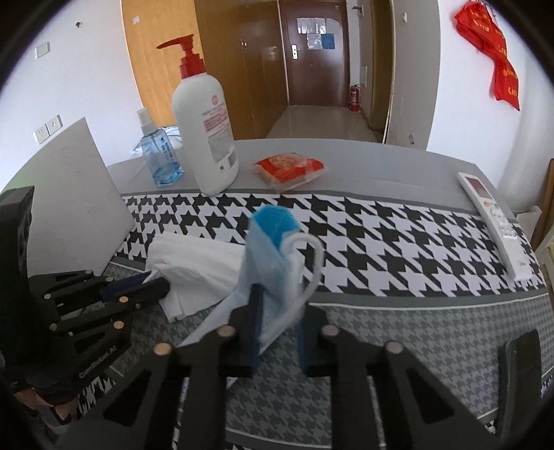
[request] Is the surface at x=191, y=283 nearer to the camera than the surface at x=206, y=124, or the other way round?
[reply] surface at x=191, y=283
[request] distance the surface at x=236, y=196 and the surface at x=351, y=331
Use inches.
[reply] 7.5
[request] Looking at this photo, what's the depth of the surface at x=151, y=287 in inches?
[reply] 5.7
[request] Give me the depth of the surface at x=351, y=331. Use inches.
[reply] 5.2
